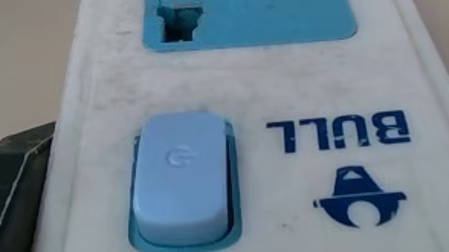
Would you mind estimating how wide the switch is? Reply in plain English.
A gripper closing on the switch needs an opening of about 1 centimetre.
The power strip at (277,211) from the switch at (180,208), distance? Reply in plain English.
In the real scene, the power strip at (277,211) and the switch at (180,208) are separated by 1 centimetre, point to point.
